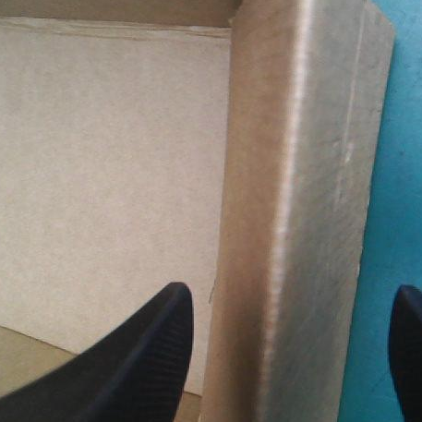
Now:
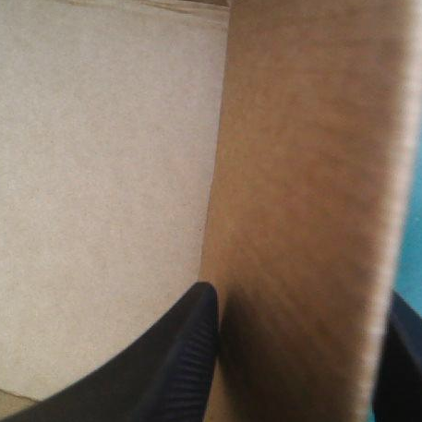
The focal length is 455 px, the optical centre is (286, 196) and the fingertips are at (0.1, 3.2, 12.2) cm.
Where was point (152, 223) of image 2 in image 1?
[198, 213]
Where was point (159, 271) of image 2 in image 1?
[203, 253]
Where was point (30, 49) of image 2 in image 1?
[105, 79]
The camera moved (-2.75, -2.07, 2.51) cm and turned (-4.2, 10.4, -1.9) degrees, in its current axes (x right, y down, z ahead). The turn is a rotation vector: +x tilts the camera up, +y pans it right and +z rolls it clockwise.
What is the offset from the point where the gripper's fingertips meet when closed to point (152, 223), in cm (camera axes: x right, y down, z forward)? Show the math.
Same point in image 1: (198, 213)
Lens distortion: small
Without the rotation = (198, 213) rotated by (4.2, -10.4, 1.9) degrees = (108, 175)
Parallax in y = 175 - 223 = -48 px
Pixels from centre = 175 - 196 = -21 px
Depth = (focal length · move down - pixels from centre · move ahead) / parallax = (455 · (-2.07) - (-21) · 2.51) / (-48) = (-941.85 - (-52.71)) / (-48) = -889.14 / (-48) = 18.5 cm
Right of the camera = (x - centre x) · depth / focal length = (152 - 286) · 18.5 / 455 = -5.4 cm
Down from the camera = (y - centre y) · depth / focal length = (223 - 196) · 18.5 / 455 = 1.1 cm
Offset = (right, down, depth) - fingertips = (-5.4, 1.1, 18.5) - (0.1, 3.2, 12.2) = (-5.5, -2.1, 6.3) cm
Would closing now pinch that exact spot? no
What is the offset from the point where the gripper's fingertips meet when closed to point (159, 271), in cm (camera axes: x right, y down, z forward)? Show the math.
Same point in image 1: (203, 253)
Lens distortion: small
Without the rotation = (203, 253) rotated by (4.2, -10.4, 1.9) degrees = (113, 217)
Parallax in y = 217 - 271 = -54 px
Pixels from centre = 217 - 196 = 21 px
Depth = (focal length · move down - pixels from centre · move ahead) / parallax = (455 · (-2.07) - 21 · 2.51) / (-54) = (-941.85 - 52.71) / (-54) = -994.56 / (-54) = 18.4 cm
Right of the camera = (x - centre x) · depth / focal length = (159 - 286) · 18.4 / 455 = -5.1 cm
Down from the camera = (y - centre y) · depth / focal length = (271 - 196) · 18.4 / 455 = 3.0 cm
Offset = (right, down, depth) - fingertips = (-5.1, 3.0, 18.4) - (0.1, 3.2, 12.2) = (-5.2, -0.2, 6.2) cm
Would closing now pinch that exact spot? no
